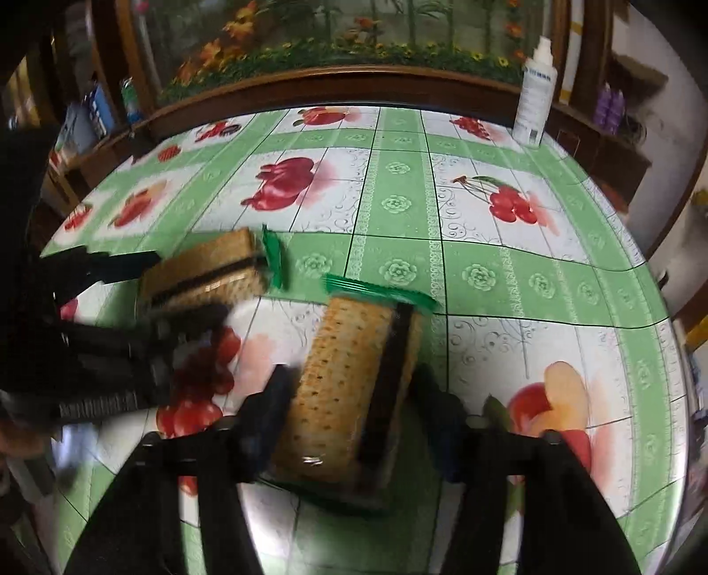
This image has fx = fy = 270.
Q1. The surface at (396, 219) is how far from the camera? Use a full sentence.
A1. Measured from the camera, the surface at (396, 219) is 18.7 cm away.

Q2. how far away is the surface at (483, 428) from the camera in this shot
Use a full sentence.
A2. Seen from the camera, the surface at (483, 428) lies at a depth of 7.2 cm.

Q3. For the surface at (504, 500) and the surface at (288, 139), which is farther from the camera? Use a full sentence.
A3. Ranking the surface at (504, 500) and the surface at (288, 139) by depth, the farther comes out as the surface at (288, 139).

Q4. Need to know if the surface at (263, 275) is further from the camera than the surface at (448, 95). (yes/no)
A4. No

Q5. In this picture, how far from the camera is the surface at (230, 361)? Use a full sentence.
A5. Looking through the camera, the surface at (230, 361) is about 13.3 cm away.

